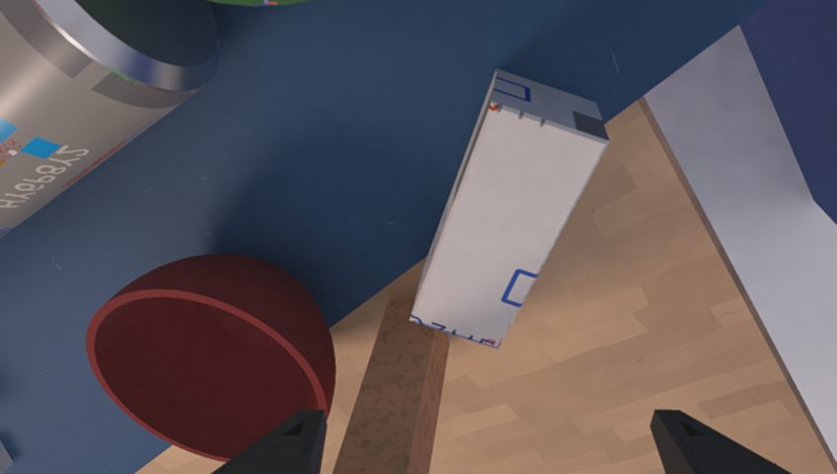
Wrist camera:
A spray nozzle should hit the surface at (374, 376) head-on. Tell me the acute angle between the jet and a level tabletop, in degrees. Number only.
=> 0
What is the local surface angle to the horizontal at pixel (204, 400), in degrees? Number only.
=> 72
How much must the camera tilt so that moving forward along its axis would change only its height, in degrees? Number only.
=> 34
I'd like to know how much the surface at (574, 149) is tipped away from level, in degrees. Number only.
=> 0
